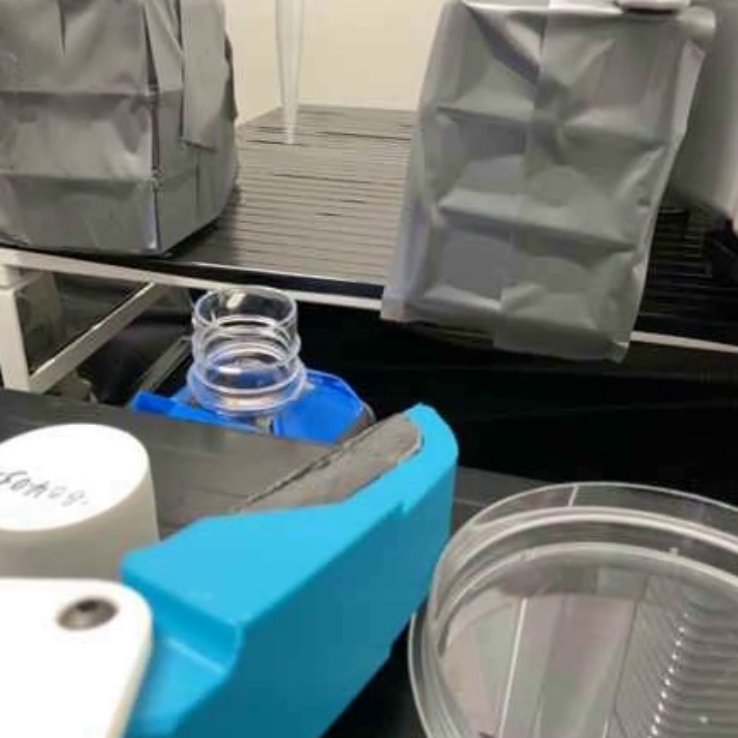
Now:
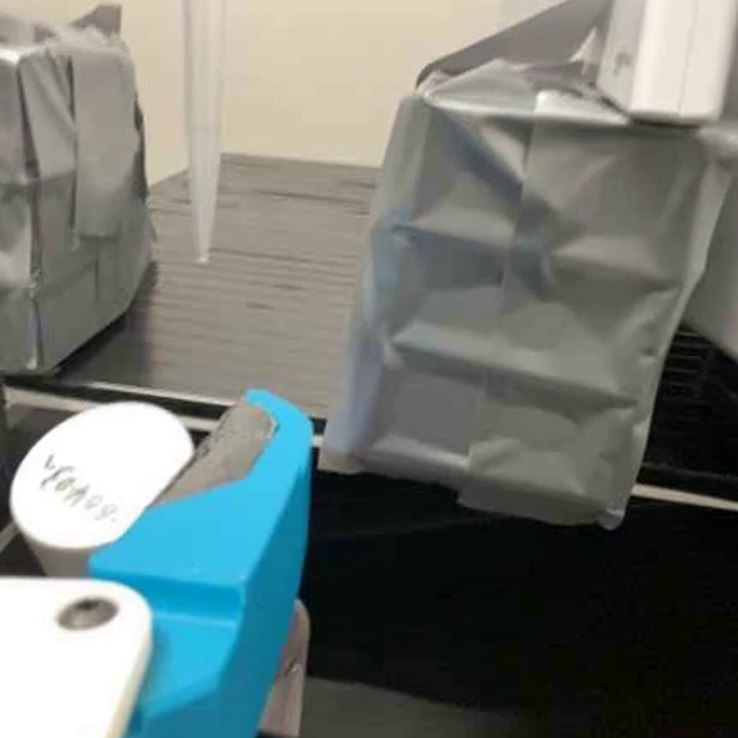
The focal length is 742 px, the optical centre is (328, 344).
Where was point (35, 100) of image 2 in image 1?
[154, 28]
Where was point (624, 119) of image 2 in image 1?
[619, 10]
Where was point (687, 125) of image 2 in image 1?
[665, 11]
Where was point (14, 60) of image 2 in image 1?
out of view
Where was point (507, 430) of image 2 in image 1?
[531, 277]
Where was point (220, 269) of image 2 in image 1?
[293, 189]
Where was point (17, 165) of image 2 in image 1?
[142, 80]
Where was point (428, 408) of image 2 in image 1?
[468, 261]
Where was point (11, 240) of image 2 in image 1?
[136, 143]
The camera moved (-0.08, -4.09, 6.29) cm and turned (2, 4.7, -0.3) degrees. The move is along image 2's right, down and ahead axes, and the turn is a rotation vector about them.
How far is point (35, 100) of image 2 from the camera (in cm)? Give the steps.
In image 1: (154, 28)
Lens distortion: small
Without the rotation = (154, 28) rotated by (-2, -4.7, 0.3) degrees = (93, 50)
Shift in x = 93 − 35 = 58 px
Pixels from centre = 93 − 328 = -235 px
Depth = (focal length × move right − pixels from centre × move ahead) / shift = (742 × (-0.08) − (-235) × 6.29) / 58 = (-59.36 − (-1478.15)) / 58 = 1418.79 / 58 = 24.5 cm
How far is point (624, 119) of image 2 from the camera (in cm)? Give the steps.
In image 1: (619, 10)
Lens distortion: small
Without the rotation = (619, 10) rotated by (-2, -4.7, 0.3) degrees = (549, 51)
Shift in x = 549 − 624 = -75 px
Pixels from centre = 549 − 328 = 221 px
Depth = (focal length × move right − pixels from centre × move ahead) / shift = (742 × (-0.08) − 221 × 6.29) / (-75) = (-59.36 − 1390.09) / (-75) = -1449.45 / (-75) = 19.3 cm
